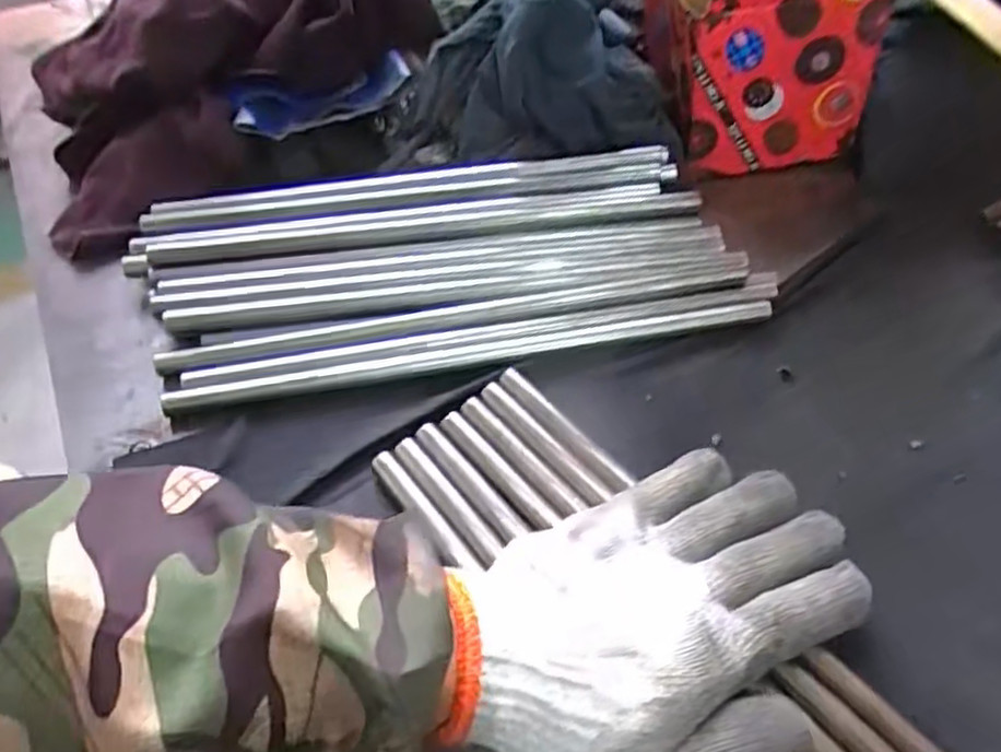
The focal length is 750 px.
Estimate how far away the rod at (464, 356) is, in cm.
43.7
